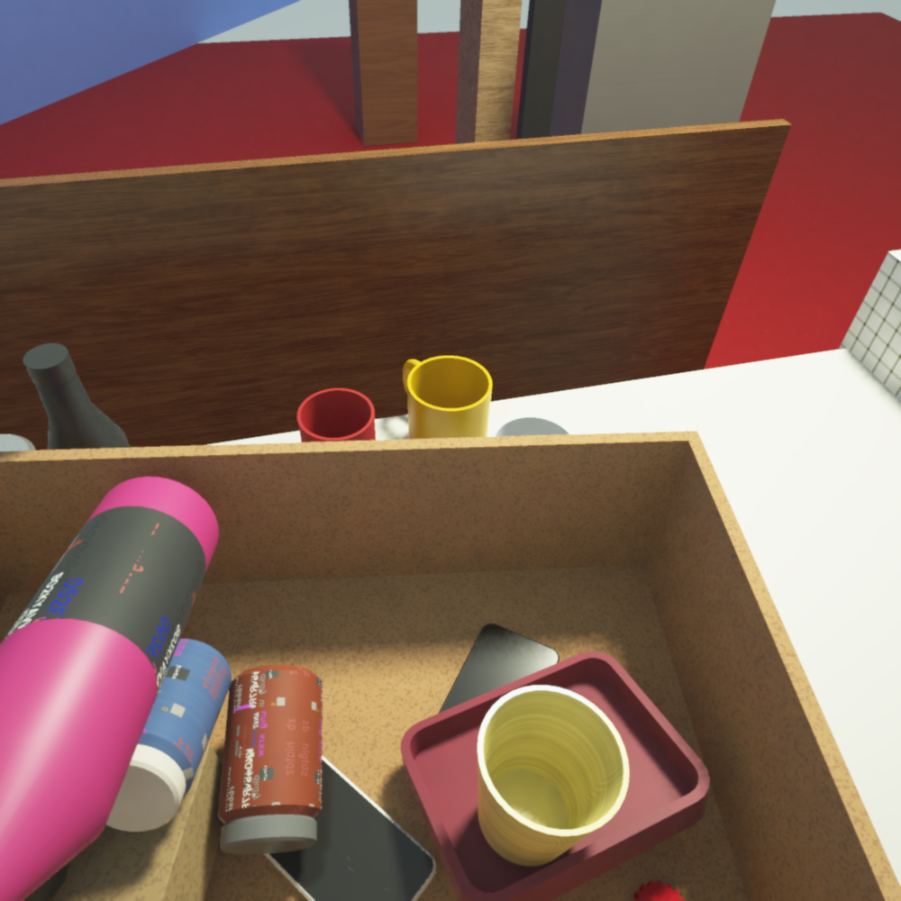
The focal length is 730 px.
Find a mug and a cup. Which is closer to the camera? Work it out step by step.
Mug: at (449, 392), depth ≈ 80.5 cm
Cup: at (547, 773), depth ≈ 50.9 cm
Compare the depths: 50.9 < 80.5
Closer: cup
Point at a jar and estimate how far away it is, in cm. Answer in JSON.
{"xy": [173, 738], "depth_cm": 43.6}
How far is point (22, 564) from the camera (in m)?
0.627
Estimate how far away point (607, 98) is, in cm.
156.5
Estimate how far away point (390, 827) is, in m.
0.520
